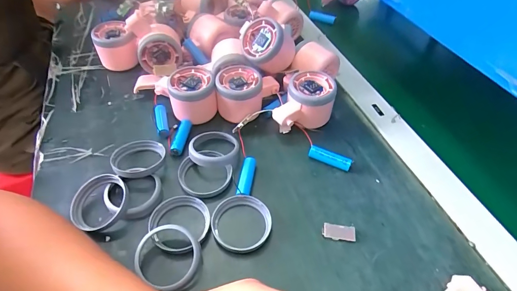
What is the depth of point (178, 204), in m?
0.304
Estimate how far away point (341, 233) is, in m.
0.312
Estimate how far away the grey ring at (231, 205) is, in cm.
31.6
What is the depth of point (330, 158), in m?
0.361
